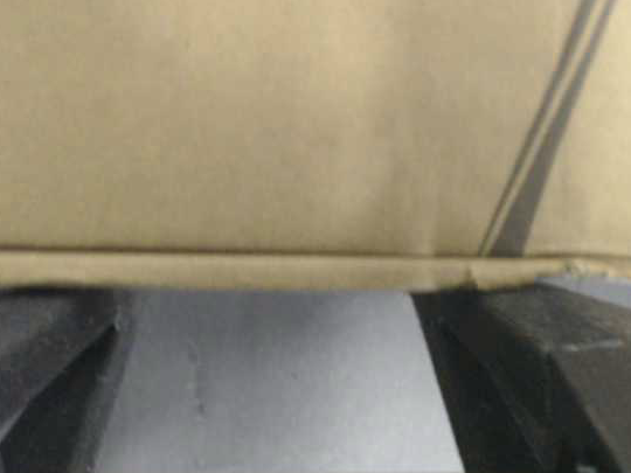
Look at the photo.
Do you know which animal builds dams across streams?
The beaver
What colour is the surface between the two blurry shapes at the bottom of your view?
It is grey.
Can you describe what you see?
I see a close-up of a tan cardboard surface with a folded or cut edge, above a smooth grey surface with dark, blurry shapes at the lower left and right.
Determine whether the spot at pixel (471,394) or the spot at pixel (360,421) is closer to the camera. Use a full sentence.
Looking at the spot at pixel (471,394) and the spot at pixel (360,421), the camera sits closer to the spot at pixel (471,394).
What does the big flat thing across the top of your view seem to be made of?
Brown cardboard
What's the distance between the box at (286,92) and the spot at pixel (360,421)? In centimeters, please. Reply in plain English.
Straight-line distance, the box at (286,92) to the spot at pixel (360,421): 8.2 cm.
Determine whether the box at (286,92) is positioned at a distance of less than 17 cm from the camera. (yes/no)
Yes.
